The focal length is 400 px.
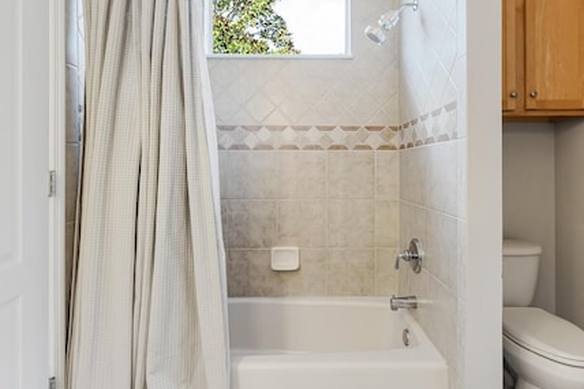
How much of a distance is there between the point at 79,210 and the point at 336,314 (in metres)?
1.42

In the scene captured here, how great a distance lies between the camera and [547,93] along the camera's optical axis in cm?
184

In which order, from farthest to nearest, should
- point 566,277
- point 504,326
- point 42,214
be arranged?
1. point 566,277
2. point 504,326
3. point 42,214

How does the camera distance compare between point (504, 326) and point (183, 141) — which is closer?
point (183, 141)

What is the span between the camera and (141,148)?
1.47m

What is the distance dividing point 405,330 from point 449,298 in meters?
0.49

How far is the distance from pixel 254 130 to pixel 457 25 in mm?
1265

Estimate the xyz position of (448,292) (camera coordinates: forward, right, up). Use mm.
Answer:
(1521, 601, -373)

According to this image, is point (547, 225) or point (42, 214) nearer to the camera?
point (42, 214)

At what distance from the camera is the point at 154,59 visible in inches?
56.9

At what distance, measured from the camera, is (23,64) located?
1271mm

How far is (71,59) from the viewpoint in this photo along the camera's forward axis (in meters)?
1.52

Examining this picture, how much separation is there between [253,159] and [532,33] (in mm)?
1568

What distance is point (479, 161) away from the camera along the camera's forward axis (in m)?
1.31

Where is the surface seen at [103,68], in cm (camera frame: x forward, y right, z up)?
(146, -67, 45)

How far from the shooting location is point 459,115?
4.55 ft

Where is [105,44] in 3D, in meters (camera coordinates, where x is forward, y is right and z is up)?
(1.47, -0.67, 0.55)

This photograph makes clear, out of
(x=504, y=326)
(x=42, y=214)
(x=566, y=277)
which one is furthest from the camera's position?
(x=566, y=277)

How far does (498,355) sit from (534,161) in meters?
1.32

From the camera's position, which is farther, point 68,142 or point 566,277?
point 566,277

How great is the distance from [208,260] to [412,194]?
43.0 inches

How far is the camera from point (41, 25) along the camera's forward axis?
1356 millimetres

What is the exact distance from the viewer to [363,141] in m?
2.31
